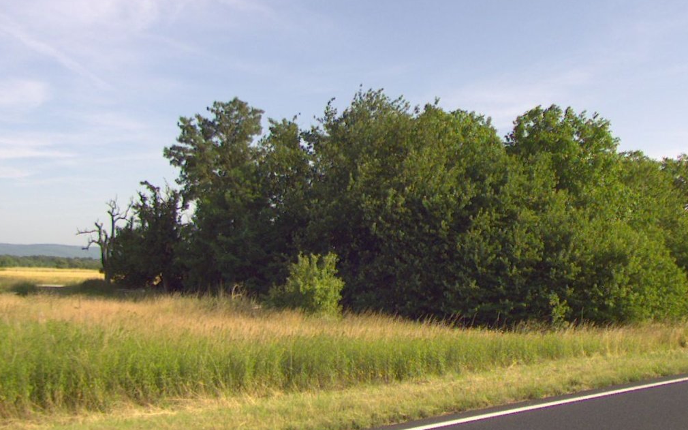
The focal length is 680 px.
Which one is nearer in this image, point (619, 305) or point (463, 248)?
point (619, 305)

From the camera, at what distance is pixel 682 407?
8.36 m

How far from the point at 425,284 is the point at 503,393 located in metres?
22.1

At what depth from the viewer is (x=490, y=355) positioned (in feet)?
53.3

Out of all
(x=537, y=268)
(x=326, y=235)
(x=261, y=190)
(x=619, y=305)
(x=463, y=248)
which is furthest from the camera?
(x=261, y=190)

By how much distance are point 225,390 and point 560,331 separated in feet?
43.1

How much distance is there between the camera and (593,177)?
3341 cm

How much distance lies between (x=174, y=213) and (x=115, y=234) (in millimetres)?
6094

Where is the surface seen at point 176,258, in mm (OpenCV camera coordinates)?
(-10636, 2692, 42809)

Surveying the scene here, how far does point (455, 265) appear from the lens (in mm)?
30176

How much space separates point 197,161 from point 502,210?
76.1ft

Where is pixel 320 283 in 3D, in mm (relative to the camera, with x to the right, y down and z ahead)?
(-929, 2608, 26375)

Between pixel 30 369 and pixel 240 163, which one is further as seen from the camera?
pixel 240 163

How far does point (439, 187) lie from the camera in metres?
31.8

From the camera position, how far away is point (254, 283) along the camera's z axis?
3928 centimetres

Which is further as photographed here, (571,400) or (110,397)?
(110,397)

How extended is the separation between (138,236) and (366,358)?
4147 cm

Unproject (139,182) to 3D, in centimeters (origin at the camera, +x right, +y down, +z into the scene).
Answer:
(-1489, -219, 4952)

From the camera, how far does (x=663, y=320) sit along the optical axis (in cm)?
2376

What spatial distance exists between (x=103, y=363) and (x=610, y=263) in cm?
2155

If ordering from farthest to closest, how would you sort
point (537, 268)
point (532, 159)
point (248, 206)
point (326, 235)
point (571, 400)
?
point (248, 206) > point (326, 235) > point (532, 159) > point (537, 268) > point (571, 400)

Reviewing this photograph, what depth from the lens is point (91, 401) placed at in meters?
9.92

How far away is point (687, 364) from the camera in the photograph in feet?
42.6
